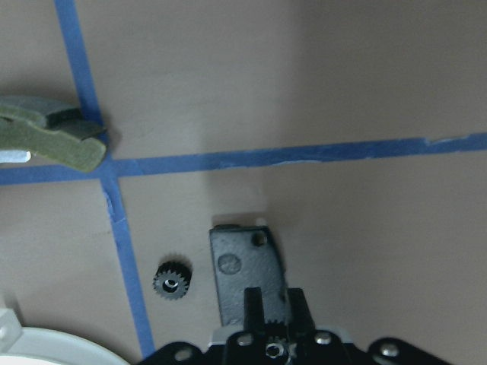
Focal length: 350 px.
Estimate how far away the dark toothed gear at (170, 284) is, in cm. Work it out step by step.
Actual size ≈ 2.2 cm
Edges: (167, 298), (176, 262)
Size in the image = √((176 − 167)² + (298 − 262)²) = 37 px
Depth = focal length × actual size ÷ size in the image = 350 × 2.2 ÷ 37 = 20.8 cm
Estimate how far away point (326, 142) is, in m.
0.191
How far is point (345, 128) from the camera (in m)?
0.188
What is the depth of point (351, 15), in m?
0.171
